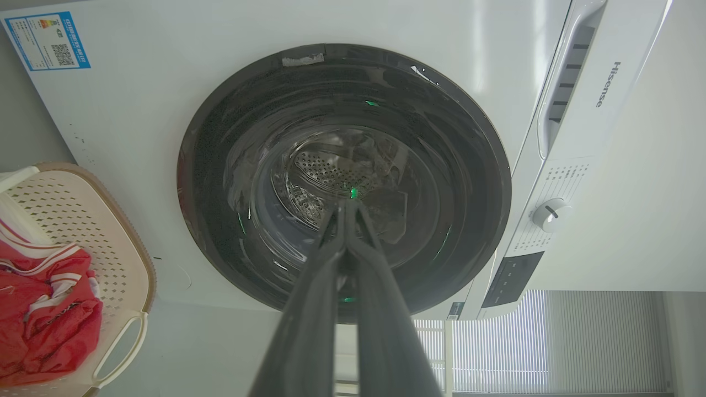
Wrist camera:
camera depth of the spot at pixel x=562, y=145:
387 mm
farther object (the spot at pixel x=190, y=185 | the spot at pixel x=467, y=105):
the spot at pixel x=190, y=185
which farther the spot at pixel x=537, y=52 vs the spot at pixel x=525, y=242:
the spot at pixel x=525, y=242
